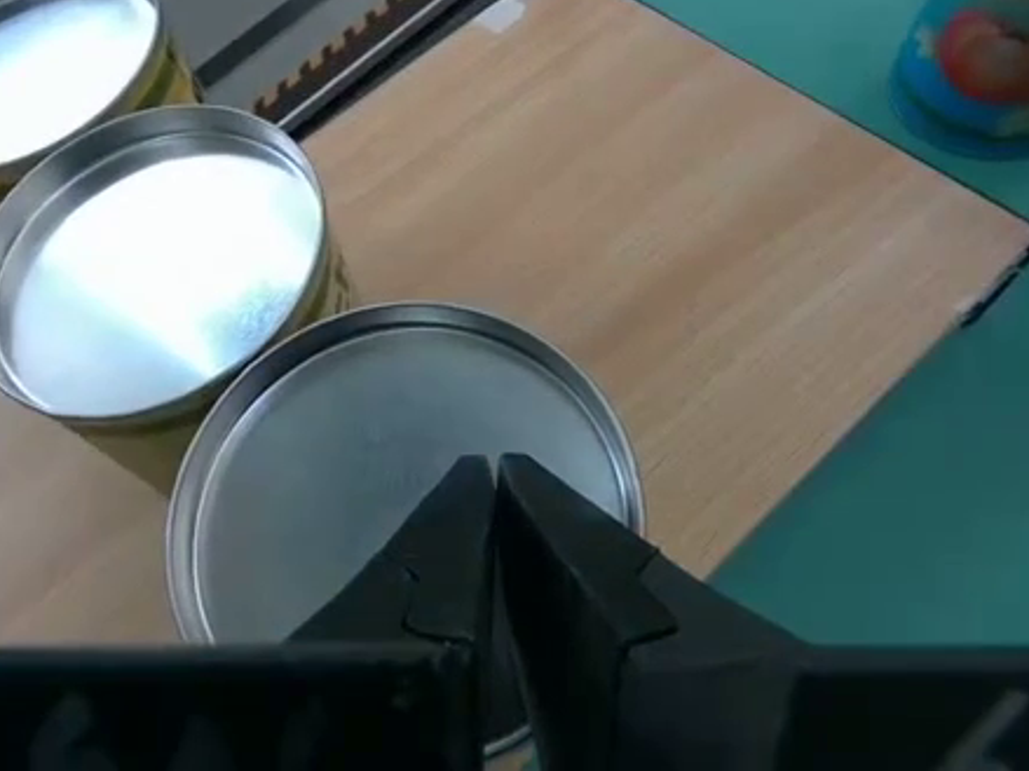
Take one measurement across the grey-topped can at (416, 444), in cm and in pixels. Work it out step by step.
Real size ≈ 6.9 cm
Opposite edges: (170, 518), (599, 391)
Size in pixels = √((599 − 170)² + (518 − 391)²) = 447 px
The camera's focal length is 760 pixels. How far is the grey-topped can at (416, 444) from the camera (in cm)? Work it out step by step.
Depth = focal length × real size ÷ size in pixels = 760 × 6.9 ÷ 447 = 11.7 cm
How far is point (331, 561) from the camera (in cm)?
11.5
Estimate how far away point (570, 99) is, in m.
0.264
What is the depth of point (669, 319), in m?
0.222
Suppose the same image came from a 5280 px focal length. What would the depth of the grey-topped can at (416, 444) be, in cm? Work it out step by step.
Depth = focal length × real size ÷ size in pixels = 5280 × 6.9 ÷ 447 = 81.5 cm
